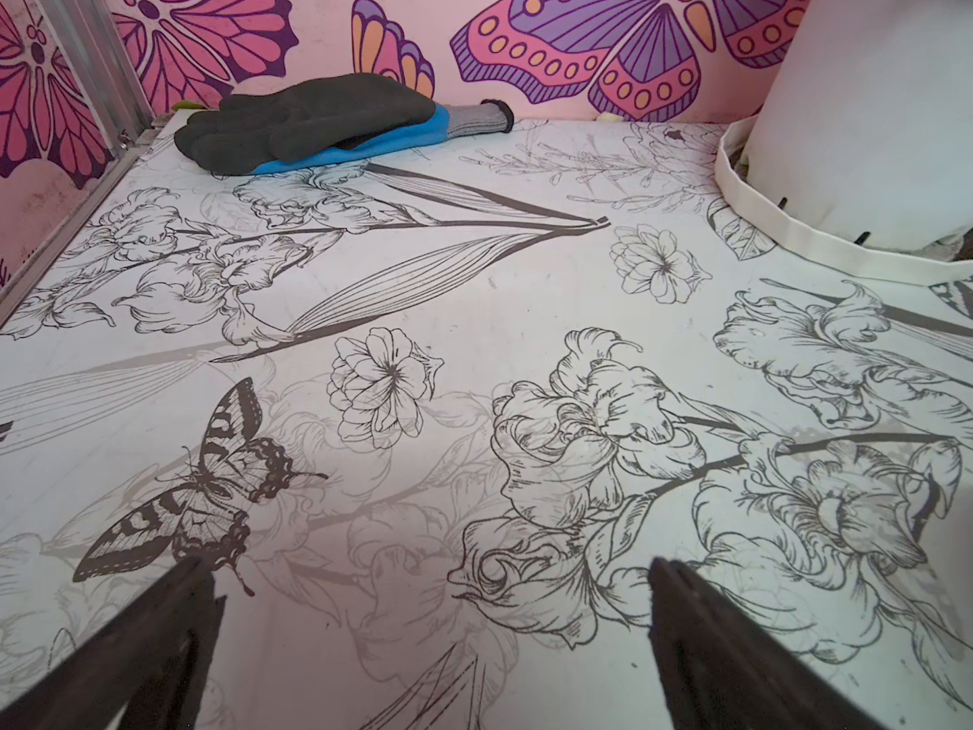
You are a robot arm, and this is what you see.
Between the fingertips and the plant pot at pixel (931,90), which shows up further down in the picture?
The fingertips are further down in the picture.

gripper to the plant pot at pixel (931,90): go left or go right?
Pretty sure it's right.

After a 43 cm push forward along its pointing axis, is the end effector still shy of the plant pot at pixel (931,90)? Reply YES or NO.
NO

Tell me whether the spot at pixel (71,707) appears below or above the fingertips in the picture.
The spot at pixel (71,707) appears below the fingertips in the picture.

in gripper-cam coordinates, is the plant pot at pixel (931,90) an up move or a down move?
Nudge it up.

